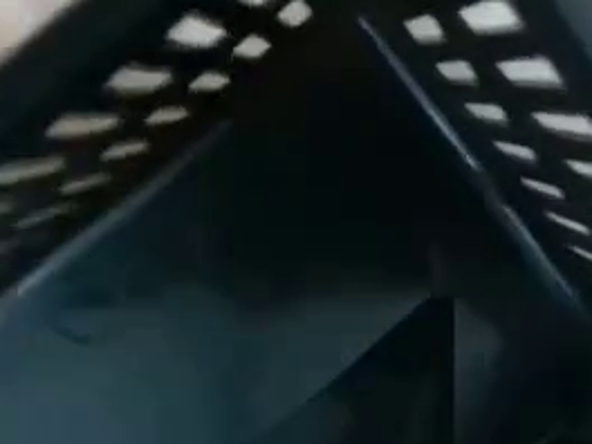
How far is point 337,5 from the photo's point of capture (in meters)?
0.102

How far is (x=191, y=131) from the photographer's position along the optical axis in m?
0.112

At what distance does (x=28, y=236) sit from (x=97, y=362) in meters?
0.028

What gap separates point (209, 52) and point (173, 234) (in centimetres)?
3.7

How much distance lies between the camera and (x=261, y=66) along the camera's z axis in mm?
108

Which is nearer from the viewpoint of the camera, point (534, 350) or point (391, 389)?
point (391, 389)

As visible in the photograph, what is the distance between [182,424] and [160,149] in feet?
0.159

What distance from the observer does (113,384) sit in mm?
128

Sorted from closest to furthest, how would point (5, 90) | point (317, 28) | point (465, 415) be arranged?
point (5, 90), point (317, 28), point (465, 415)

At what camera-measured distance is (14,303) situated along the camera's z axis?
0.407ft

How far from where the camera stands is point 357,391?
7.4 cm

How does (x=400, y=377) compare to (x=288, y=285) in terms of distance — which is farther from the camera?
(x=288, y=285)

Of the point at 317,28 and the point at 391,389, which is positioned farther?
the point at 317,28

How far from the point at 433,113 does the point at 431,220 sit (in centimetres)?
1.8

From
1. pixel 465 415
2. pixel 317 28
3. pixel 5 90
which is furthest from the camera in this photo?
pixel 465 415

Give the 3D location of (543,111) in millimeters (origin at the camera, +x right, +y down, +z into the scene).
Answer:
(29, -13, 82)

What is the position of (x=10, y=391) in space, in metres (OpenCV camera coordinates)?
(-0.044, 0.027, 0.128)

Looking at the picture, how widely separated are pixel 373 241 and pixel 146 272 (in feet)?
0.118

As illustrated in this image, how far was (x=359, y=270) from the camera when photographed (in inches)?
4.76

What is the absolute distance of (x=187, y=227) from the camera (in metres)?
0.120

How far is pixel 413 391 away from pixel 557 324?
61 millimetres

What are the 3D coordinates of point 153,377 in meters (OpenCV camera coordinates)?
(-0.022, 0.026, 0.127)

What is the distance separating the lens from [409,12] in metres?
0.095
